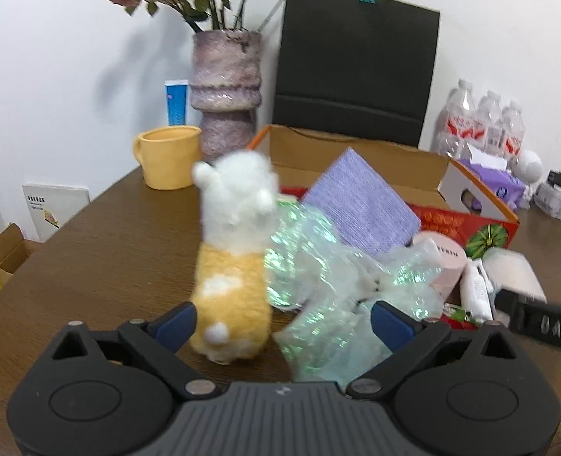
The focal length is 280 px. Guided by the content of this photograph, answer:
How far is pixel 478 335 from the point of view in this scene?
7.3cm

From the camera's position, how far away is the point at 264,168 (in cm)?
17.6

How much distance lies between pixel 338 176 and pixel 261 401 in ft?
0.68

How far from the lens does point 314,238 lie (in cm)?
17.5

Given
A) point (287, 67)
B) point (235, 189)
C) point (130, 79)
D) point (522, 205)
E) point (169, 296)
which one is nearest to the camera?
point (235, 189)

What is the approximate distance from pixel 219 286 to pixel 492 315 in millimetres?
233

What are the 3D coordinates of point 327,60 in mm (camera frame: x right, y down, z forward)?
(74, -267, 391)

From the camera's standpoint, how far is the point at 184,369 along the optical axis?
66 millimetres

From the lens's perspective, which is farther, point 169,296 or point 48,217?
point 48,217

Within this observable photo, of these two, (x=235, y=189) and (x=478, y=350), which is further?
(x=235, y=189)

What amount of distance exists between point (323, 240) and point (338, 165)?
0.308 feet

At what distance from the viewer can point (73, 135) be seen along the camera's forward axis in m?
0.65

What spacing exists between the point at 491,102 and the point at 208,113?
578 millimetres

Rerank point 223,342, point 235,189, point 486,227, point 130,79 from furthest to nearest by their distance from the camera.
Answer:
1. point 130,79
2. point 486,227
3. point 235,189
4. point 223,342

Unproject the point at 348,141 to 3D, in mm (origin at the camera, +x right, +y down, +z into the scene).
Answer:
(111, -143, 444)

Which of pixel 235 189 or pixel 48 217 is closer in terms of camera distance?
pixel 235 189

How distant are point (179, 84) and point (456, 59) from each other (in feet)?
1.85

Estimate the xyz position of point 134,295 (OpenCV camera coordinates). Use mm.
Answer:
(-129, 59, 223)

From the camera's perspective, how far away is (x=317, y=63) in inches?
15.61

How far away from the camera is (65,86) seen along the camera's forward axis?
564mm

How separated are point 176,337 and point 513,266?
0.31m

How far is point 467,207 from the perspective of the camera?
0.36m

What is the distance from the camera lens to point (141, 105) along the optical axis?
58.5cm
